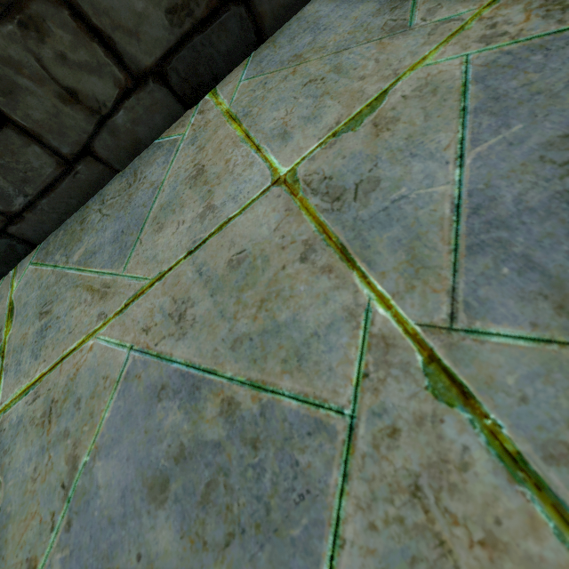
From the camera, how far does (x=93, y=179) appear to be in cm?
123

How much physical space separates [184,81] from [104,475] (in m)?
1.36

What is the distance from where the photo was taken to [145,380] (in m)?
0.73

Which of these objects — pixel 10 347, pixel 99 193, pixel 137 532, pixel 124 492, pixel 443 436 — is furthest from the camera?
pixel 99 193

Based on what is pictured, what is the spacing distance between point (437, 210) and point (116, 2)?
1.19 m

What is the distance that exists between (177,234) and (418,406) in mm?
810

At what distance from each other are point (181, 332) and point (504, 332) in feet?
2.26

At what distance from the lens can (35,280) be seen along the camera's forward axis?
1191 mm

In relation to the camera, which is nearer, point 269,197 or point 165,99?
point 269,197

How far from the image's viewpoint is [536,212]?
0.51 metres

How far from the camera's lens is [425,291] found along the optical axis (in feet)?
1.76

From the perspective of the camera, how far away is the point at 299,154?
0.83 m

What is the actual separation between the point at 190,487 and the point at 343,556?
312 mm

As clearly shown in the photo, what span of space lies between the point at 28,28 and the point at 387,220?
1.22 meters

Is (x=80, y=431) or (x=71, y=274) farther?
(x=71, y=274)

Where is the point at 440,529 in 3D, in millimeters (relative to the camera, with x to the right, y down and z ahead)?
(221, 347, 403)

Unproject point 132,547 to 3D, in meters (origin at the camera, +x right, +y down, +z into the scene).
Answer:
(-0.31, 0.53, 0.57)

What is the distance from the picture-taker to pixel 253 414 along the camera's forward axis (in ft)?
1.90

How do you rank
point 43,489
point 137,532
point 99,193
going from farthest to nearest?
point 99,193 → point 43,489 → point 137,532

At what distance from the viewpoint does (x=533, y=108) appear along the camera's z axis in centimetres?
59

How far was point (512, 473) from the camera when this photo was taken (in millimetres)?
395

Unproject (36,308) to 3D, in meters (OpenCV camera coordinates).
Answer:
(-0.96, 0.09, 1.10)

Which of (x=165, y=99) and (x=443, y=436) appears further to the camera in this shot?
(x=165, y=99)
